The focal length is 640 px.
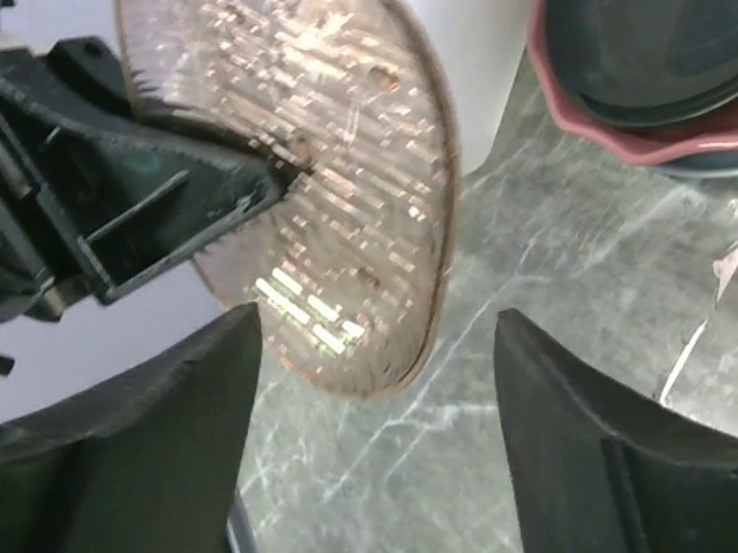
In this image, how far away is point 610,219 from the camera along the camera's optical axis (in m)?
0.302

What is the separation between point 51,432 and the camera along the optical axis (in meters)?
0.077

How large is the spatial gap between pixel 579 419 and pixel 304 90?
0.433 ft

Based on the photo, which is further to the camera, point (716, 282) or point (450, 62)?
point (450, 62)

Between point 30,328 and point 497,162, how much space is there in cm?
55.8

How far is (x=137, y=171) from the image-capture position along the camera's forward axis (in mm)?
233

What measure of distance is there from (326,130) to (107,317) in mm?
615

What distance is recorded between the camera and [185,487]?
3.93 inches

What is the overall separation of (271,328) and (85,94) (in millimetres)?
119

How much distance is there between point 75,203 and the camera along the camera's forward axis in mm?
239

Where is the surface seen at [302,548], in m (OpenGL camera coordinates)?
(-0.052, -0.216, -0.521)

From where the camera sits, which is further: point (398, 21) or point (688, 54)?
point (688, 54)

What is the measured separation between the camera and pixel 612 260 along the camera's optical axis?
0.976ft

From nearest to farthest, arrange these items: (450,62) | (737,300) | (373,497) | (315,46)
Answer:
(315,46) < (737,300) < (450,62) < (373,497)

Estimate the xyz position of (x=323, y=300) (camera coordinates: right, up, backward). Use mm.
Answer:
(-15, -8, -211)

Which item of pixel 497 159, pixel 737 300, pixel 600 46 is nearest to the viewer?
pixel 737 300

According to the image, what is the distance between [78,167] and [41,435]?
0.191 metres

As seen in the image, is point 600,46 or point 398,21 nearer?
point 398,21

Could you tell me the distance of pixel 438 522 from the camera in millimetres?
381

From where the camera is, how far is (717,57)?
0.232m

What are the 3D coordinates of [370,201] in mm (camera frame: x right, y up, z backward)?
(1, 21, -180)

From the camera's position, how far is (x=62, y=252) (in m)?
0.247

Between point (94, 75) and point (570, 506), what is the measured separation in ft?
0.790
